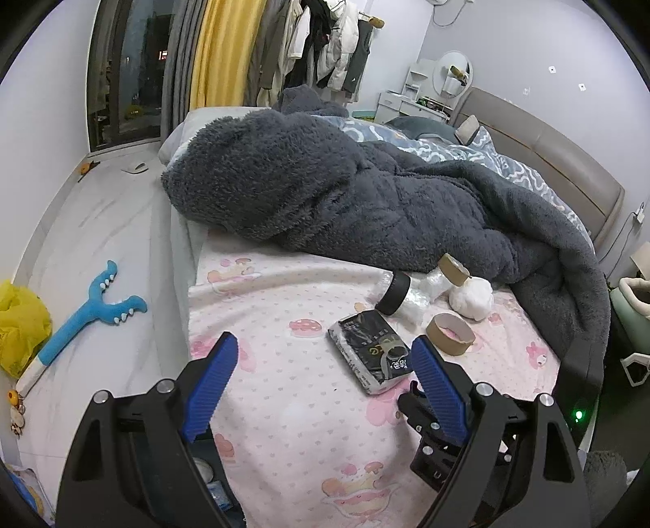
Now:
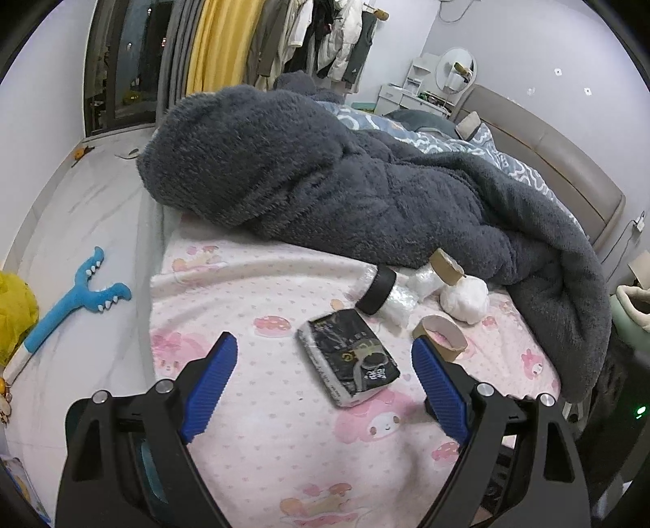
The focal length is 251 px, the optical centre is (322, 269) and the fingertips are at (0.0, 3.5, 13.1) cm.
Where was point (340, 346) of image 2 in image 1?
[367, 342]
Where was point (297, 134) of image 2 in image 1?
[319, 156]
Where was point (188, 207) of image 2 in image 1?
[219, 223]
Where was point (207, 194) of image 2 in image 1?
[239, 211]
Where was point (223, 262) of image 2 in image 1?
[256, 272]
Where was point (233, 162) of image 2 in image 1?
[263, 182]
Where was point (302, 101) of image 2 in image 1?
[320, 124]
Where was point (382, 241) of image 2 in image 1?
[395, 249]
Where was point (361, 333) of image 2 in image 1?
[384, 330]
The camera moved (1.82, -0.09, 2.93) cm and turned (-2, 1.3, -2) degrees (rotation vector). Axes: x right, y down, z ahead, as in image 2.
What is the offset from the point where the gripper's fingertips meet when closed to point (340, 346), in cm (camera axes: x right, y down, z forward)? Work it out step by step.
Match in image 1: (367, 342)
Lens distortion: too large to triangulate
Depth by eye ≈ 17.9 cm
Right of the camera ≈ 1.3 cm
Down from the camera ≈ 5.7 cm
From the fingertips = (right, down, depth) − fingertips = (1.3, 5.7, 17.9) − (0.0, 3.5, 13.1) = (1.3, 2.2, 4.8) cm
Between the fingers? no
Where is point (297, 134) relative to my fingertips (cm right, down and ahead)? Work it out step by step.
Match in image 1: (319, 156)
Lens distortion: too large to triangulate
Depth by eye ≈ 20.3 cm
Right of the camera ≈ -2.3 cm
Down from the camera ≈ -12.2 cm
From the fingertips = (right, down, depth) − fingertips = (-2.3, -12.2, 20.3) − (0.0, 3.5, 13.1) = (-2.3, -15.7, 7.2) cm
Between the fingers? no
